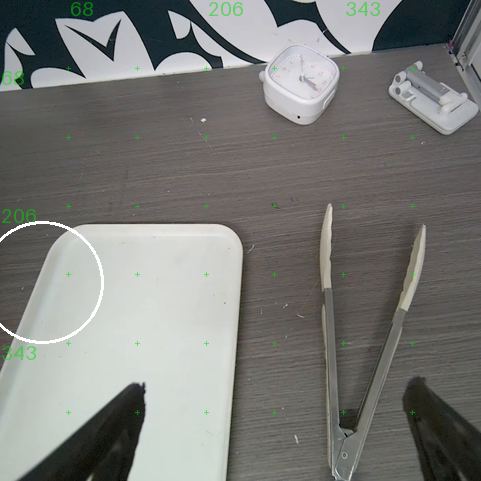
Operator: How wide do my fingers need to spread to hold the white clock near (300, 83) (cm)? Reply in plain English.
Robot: The white clock near (300, 83) measures 9.6 centimetres across.
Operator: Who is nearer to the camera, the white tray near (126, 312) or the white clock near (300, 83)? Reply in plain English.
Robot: Of the white tray near (126, 312) and the white clock near (300, 83), the shallower in depth is the white tray.
